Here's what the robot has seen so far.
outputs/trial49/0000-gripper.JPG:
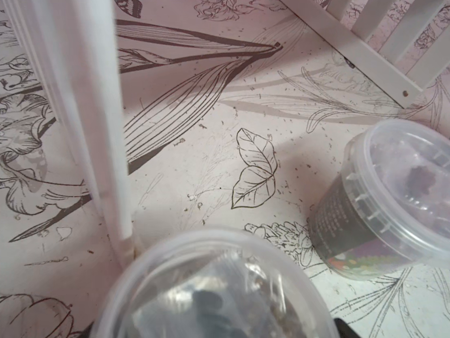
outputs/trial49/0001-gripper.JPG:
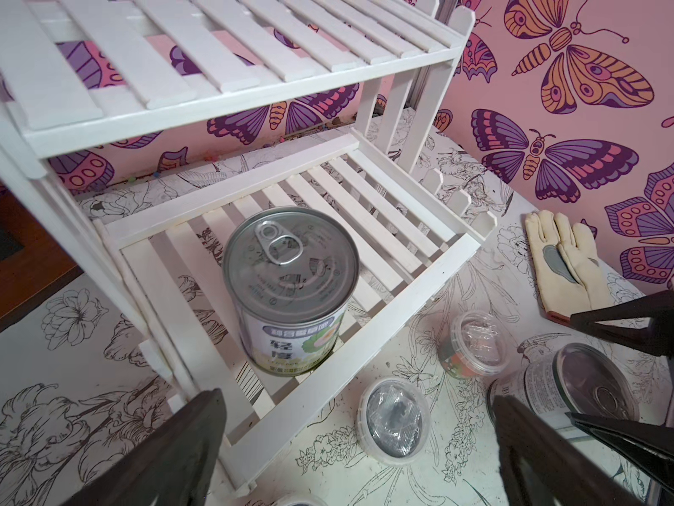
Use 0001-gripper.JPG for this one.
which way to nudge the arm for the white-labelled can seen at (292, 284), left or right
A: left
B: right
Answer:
A
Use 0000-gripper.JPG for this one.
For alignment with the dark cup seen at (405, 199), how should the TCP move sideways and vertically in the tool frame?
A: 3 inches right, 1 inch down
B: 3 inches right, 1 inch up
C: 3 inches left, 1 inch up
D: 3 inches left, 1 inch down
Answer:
B
